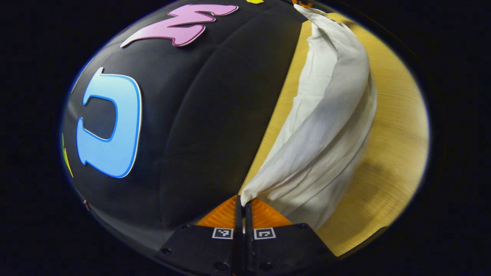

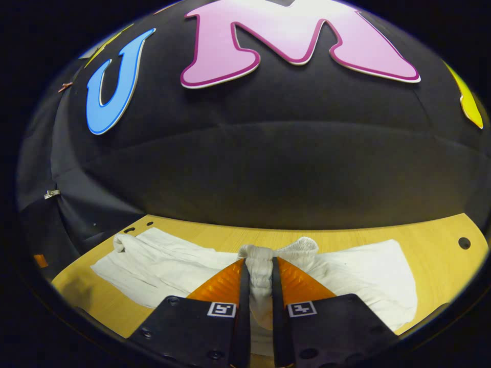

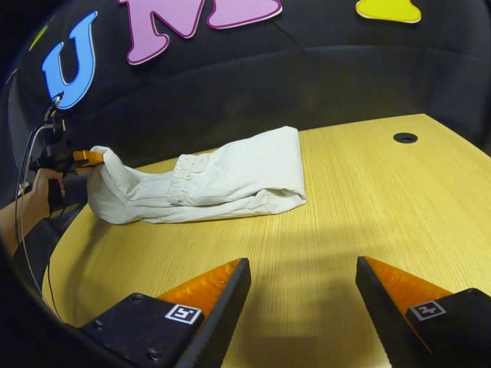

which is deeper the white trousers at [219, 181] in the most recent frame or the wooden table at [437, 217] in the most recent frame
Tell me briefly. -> The white trousers, it's more distant.
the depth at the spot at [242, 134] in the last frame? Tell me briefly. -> About 20.7 inches.
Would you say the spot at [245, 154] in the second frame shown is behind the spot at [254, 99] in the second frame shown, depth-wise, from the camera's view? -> Yes.
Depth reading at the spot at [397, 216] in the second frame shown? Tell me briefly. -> It's roughly 11.6 inches from the lens.
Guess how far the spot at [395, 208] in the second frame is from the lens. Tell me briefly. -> Roughly 11.3 inches.
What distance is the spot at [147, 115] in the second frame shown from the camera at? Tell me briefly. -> I'd estimate 14.0 inches.
